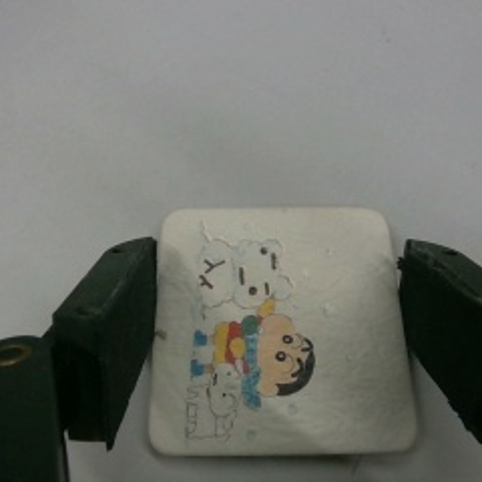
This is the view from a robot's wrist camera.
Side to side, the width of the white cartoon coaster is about 4.9 centimeters.
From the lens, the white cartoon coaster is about 9.2 centimeters away.
